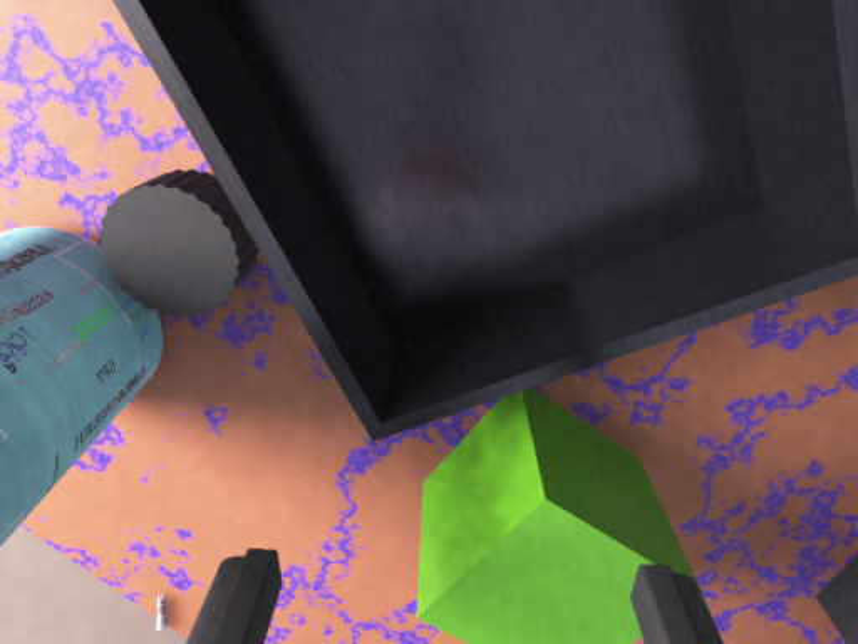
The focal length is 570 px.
**Question:** In your own frame, how far and which ways do you need to move to touch the cap at <176, 244>?
**Answer:** Left by 3.2 in, up by 2.6 in, forward by 2.1 in.

**Question:** remaining fingertip advance to the bolt at <161, 612>?
**Answer:** Approximately 2.7 in.

**Question:** How far does the TCP still need to travel forward to reach the level of the spot at pixel <669, 460>?
**Answer:** Approximately 3.0 in.

